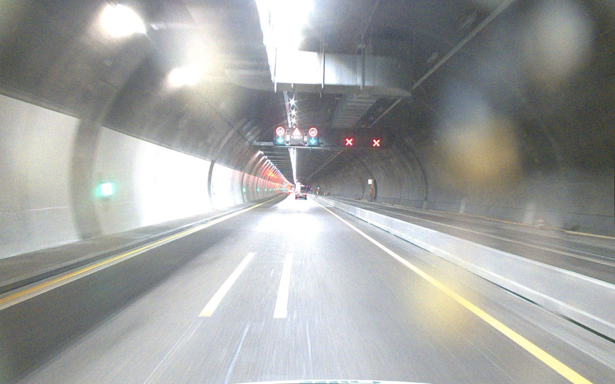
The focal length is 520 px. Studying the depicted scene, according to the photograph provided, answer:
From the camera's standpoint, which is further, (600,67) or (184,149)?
(184,149)

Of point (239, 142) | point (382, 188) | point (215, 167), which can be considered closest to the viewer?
point (215, 167)

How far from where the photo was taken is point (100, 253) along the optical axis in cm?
1127

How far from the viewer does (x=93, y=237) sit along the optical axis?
14.0m

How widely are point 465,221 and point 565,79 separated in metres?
10.0

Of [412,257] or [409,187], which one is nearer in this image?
[412,257]

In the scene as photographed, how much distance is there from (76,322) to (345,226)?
1674cm

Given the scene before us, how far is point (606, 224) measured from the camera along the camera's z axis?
18405mm

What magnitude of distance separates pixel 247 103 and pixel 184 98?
32.2 ft

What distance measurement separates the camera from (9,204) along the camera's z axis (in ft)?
33.9

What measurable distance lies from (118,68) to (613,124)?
1561 centimetres

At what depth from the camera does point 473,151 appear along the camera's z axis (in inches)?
1216

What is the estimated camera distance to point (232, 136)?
35074mm

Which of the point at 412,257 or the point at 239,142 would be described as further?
the point at 239,142

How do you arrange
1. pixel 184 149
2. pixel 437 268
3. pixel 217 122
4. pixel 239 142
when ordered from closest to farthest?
1. pixel 437 268
2. pixel 184 149
3. pixel 217 122
4. pixel 239 142

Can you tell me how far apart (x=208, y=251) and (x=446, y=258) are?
5.75 meters

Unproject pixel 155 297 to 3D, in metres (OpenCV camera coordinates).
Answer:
(-2.23, 1.47, 7.35)

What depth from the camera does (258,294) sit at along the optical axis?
24.6 ft

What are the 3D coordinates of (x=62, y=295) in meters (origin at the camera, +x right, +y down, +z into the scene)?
(-3.54, 1.44, 7.32)

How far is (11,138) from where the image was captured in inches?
407

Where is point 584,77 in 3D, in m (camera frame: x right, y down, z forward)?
(8.92, -3.49, 16.95)

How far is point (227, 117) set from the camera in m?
29.3

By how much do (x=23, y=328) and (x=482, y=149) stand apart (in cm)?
2701
